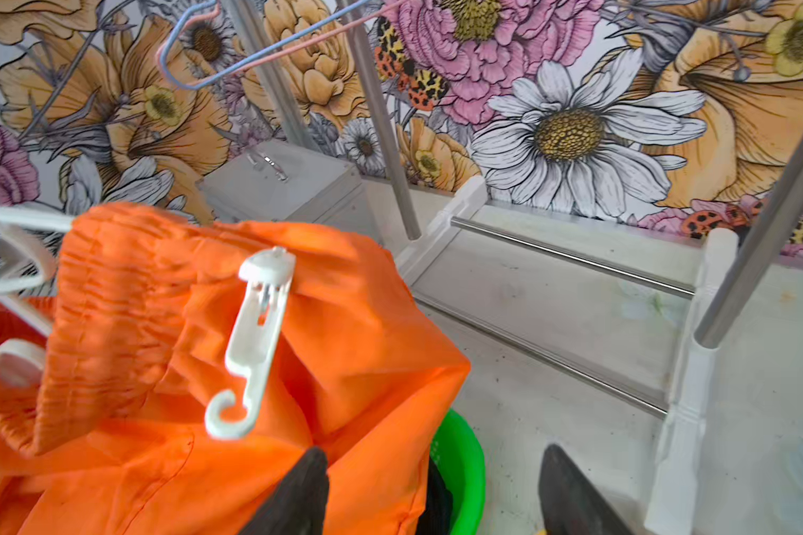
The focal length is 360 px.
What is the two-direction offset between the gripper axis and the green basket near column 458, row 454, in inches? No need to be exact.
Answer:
right by 1 / down by 8
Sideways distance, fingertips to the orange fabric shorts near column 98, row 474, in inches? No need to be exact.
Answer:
left by 9
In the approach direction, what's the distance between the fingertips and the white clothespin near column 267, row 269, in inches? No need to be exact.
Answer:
2
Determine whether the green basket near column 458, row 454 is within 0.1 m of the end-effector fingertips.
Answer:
no
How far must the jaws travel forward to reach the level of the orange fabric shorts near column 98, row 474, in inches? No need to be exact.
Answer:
4
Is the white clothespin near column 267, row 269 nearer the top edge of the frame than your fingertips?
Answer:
yes
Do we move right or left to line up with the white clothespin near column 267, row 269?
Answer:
left
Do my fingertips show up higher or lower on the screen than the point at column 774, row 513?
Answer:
higher
